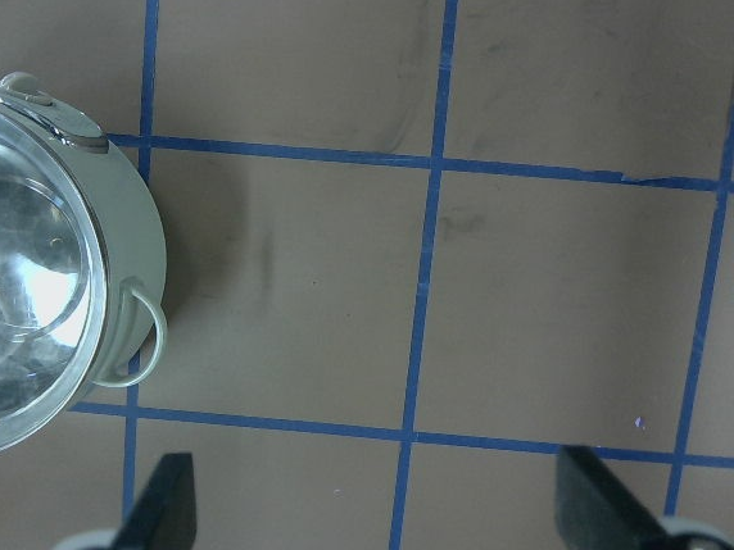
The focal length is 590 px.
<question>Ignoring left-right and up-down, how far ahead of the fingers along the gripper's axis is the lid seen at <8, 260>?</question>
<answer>approximately 295 mm</answer>
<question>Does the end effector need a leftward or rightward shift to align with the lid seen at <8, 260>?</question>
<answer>left</answer>
